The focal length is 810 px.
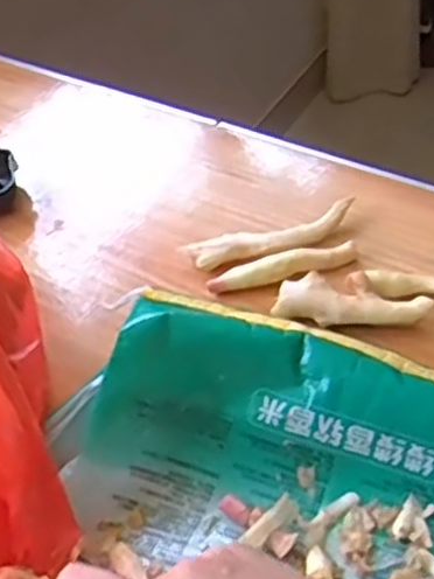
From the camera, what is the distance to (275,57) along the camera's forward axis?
1.807m

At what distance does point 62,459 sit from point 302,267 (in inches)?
7.34

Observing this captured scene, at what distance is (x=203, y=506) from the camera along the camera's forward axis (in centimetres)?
44.5

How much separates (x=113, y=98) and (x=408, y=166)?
146.8 cm

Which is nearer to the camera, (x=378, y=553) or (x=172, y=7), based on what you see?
(x=378, y=553)

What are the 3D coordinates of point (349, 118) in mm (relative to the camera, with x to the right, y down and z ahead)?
(326, -421, 1935)

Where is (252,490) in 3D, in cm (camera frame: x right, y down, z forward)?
(2.0, 10.5, 44.4)

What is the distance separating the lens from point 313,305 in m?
0.500

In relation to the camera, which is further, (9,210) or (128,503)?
(9,210)

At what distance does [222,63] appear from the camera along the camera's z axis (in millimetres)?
1803

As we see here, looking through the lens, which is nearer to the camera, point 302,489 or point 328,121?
point 302,489

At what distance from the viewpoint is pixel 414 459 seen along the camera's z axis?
42.8cm

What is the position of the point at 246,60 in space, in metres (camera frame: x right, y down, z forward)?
(0.067, -0.529, 1.813)

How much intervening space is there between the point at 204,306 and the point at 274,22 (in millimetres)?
1419

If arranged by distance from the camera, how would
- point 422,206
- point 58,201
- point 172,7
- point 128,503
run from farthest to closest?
point 172,7
point 58,201
point 422,206
point 128,503

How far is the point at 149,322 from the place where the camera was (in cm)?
45.0

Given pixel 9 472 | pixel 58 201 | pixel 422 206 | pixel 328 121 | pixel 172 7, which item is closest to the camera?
pixel 9 472

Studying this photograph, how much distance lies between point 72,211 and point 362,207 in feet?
0.702

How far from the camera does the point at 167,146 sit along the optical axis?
2.076ft

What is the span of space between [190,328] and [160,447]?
0.212ft

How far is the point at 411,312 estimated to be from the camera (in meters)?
0.486

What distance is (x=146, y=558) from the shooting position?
1.391ft

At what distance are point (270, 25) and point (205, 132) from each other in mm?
1215
